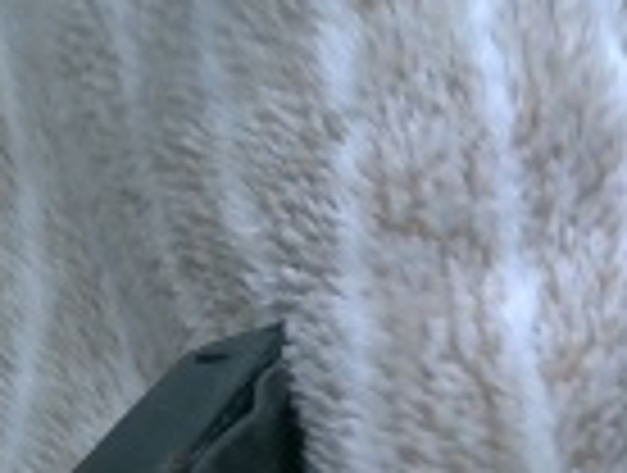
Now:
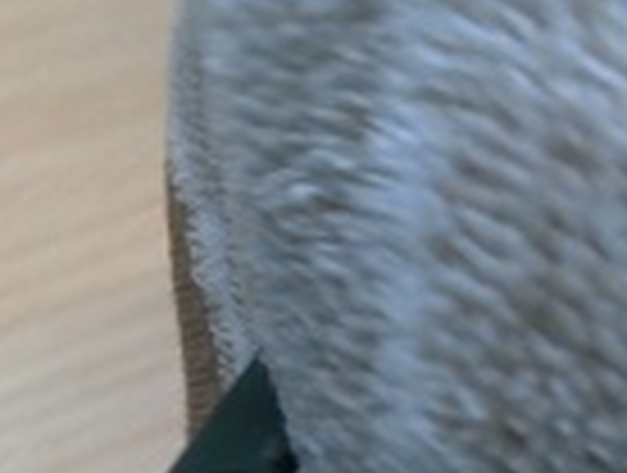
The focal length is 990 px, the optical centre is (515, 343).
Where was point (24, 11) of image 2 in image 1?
out of view
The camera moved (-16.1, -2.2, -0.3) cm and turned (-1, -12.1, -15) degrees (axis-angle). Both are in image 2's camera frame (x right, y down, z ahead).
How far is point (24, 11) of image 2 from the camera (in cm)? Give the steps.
Match in image 1: out of view, so can't triangulate
Depth ≈ 21.2 cm
